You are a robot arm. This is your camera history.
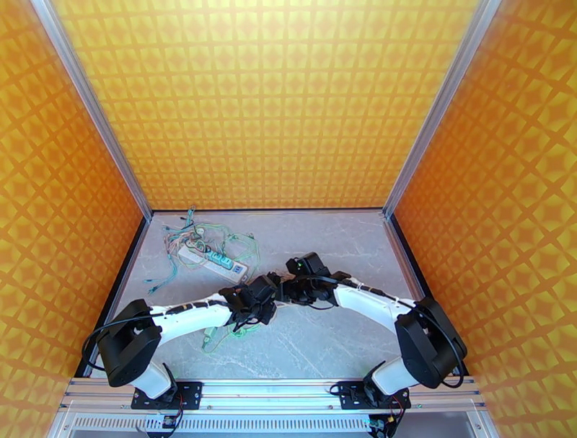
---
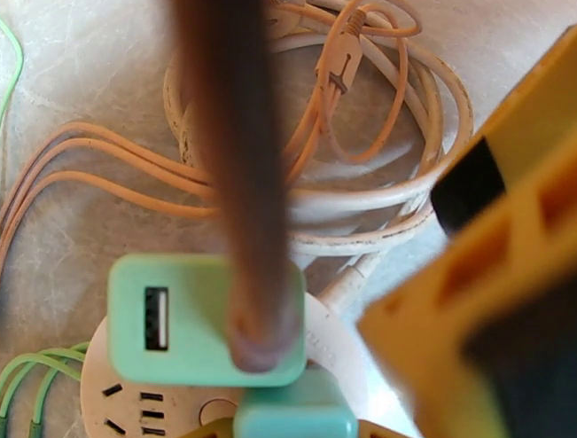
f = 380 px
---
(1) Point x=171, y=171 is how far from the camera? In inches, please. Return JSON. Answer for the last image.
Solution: {"value_in": 5.8}
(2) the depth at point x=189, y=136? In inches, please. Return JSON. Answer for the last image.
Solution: {"value_in": 5.9}
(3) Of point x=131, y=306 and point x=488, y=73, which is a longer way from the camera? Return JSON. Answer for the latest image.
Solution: {"value": "point x=488, y=73"}
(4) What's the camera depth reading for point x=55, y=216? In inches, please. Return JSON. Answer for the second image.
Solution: {"value_in": 5.6}
